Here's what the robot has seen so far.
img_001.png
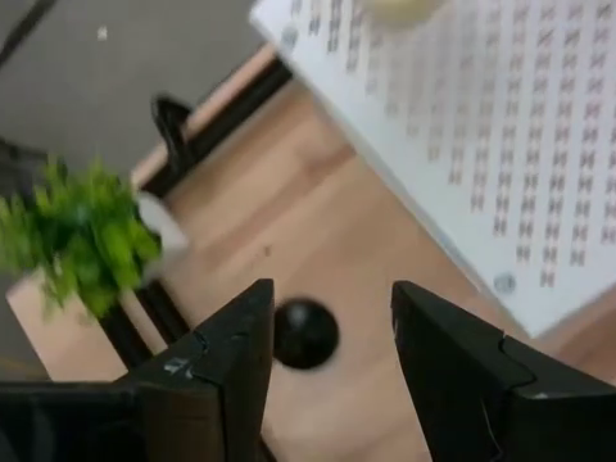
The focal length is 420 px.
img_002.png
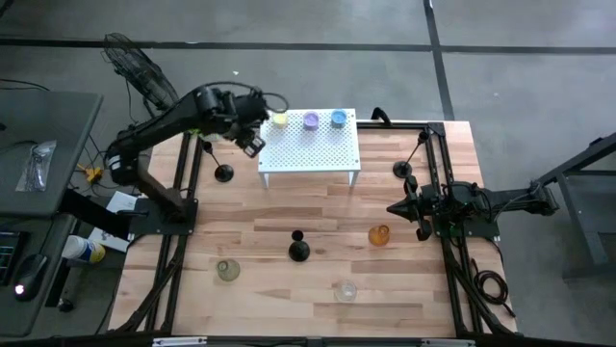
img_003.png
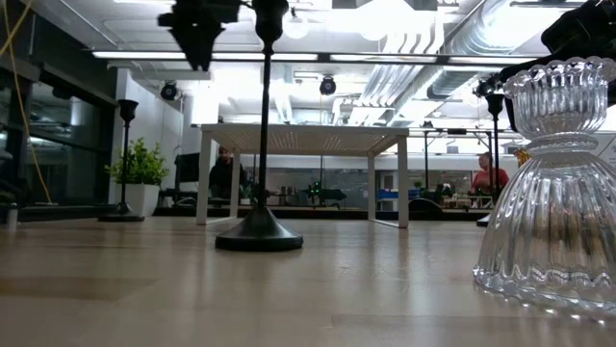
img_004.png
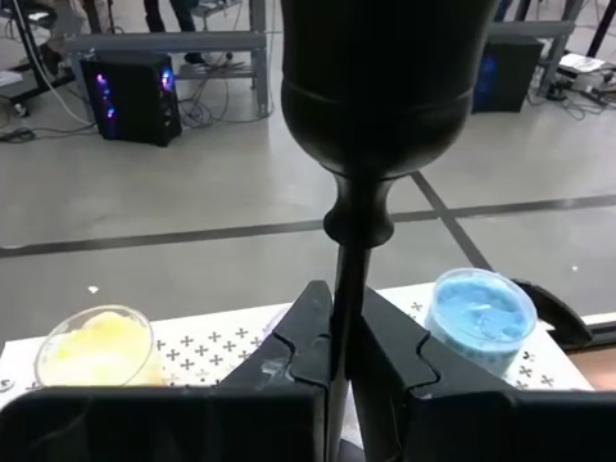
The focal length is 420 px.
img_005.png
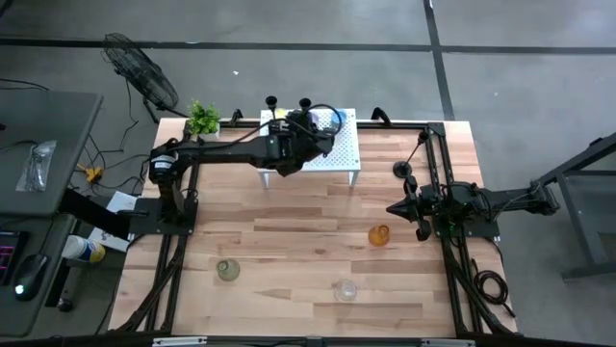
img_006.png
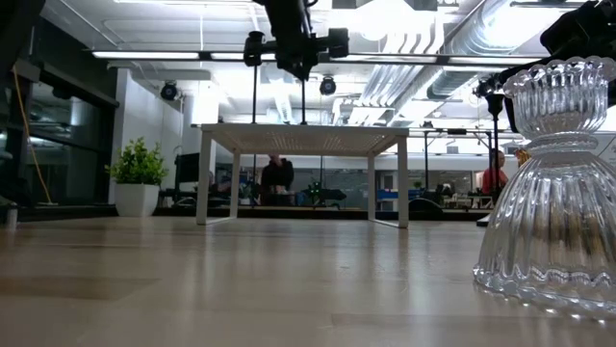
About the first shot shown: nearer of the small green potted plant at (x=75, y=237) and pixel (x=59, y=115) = The small green potted plant at (x=75, y=237)
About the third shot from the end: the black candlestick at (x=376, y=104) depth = 6.2 cm
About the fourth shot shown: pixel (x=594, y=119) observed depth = 321.3 cm
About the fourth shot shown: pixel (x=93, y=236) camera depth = 185.2 cm
